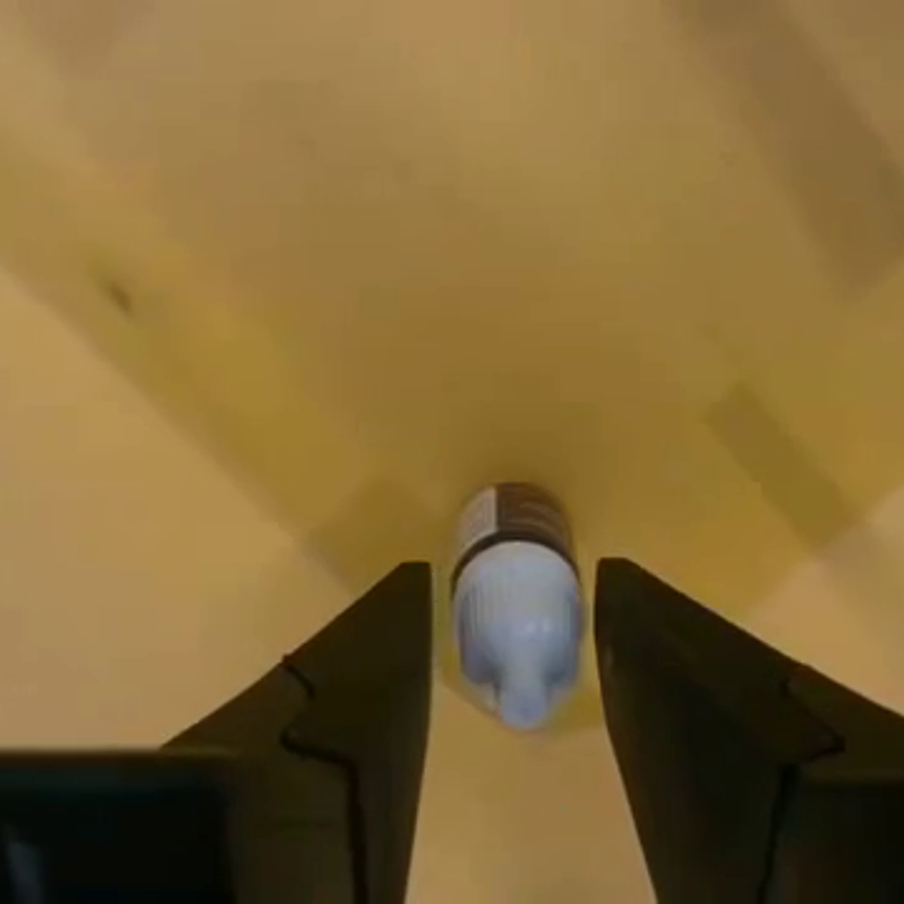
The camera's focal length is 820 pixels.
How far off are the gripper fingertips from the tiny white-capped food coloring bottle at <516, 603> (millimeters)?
The Euclidean distance from the gripper fingertips to the tiny white-capped food coloring bottle at <516, 603> is 8 mm.
